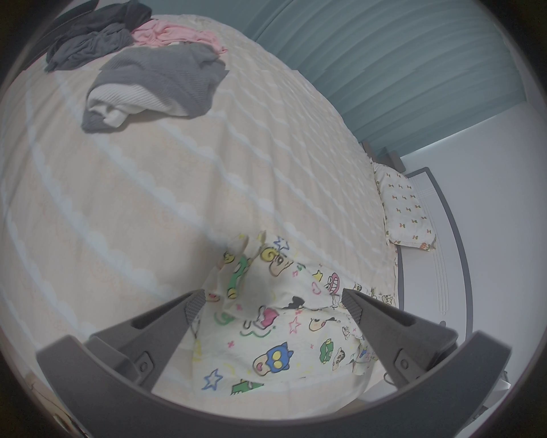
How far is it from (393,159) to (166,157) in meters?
1.70

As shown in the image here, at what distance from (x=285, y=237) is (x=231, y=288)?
0.11 m

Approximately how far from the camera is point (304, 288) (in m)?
0.18

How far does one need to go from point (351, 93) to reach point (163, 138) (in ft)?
4.80

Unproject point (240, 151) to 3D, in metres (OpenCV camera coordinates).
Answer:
(-0.050, -0.102, 0.210)

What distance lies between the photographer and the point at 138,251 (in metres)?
0.10

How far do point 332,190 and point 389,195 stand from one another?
73.2cm

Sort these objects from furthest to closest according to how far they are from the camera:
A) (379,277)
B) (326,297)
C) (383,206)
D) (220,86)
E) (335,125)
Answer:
1. (383,206)
2. (335,125)
3. (379,277)
4. (220,86)
5. (326,297)

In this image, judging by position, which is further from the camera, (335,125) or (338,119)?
(338,119)

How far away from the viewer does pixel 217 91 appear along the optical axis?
0.717 feet

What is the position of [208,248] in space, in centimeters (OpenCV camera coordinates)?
(-6.8, 3.2, 14.9)

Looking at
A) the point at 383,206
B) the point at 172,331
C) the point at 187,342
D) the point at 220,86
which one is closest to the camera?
the point at 172,331

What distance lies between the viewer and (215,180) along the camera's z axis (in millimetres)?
173

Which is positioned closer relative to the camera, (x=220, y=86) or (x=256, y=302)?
(x=256, y=302)

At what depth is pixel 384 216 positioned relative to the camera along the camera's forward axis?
0.74 meters

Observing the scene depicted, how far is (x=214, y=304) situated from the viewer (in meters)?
0.12

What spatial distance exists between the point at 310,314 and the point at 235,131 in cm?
29.8

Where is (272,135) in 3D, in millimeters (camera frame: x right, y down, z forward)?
(0, -169, 276)

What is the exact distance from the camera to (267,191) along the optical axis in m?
0.22

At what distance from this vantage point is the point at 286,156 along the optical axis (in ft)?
0.92

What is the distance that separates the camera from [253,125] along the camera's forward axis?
0.813 feet

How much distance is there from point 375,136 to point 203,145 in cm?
167.5

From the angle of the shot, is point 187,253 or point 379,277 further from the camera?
point 379,277
